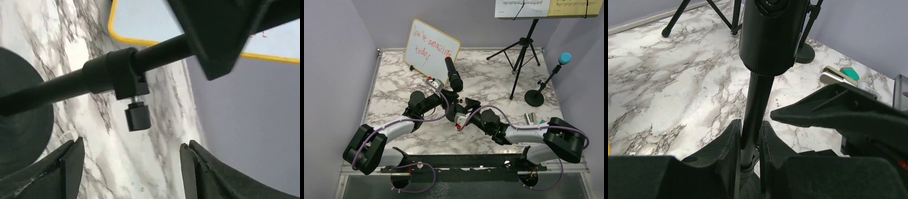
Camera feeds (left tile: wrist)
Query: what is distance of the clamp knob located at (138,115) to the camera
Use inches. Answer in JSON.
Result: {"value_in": 5.7}
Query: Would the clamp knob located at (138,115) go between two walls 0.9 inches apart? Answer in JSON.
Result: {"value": true}
